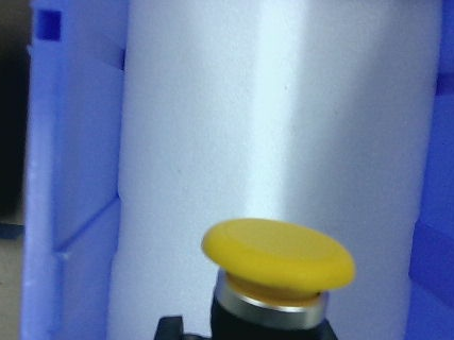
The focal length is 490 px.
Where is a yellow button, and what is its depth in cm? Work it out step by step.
Location: (279, 260)
Opposite edges: (213, 260), (352, 260)
Span in the image = 352 - 213 = 139 px
Real span ~ 4.0 cm
Distance from the camera = focal length * real span / span in the image = 490 * 4.0 / 139 = 14.1 cm
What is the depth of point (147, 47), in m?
0.268
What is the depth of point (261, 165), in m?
0.273
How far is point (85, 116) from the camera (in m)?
0.199
